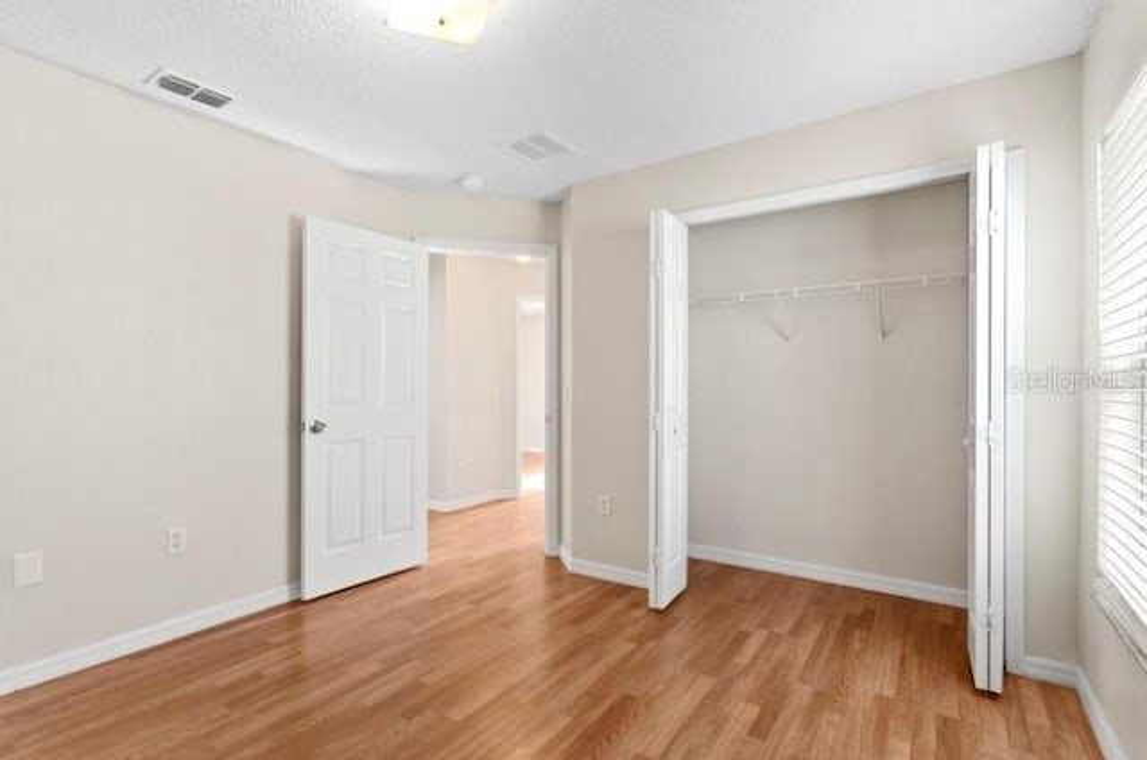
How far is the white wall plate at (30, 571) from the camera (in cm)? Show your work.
Edges: (29, 550), (29, 585)
Real size ≈ 13.9 cm
Apparent size = 585 − 550 = 35 px
Focal length ≈ 590 px
Distance = focal length × real size ÷ apparent size = 590 × 13.9 ÷ 35 = 234.3 cm
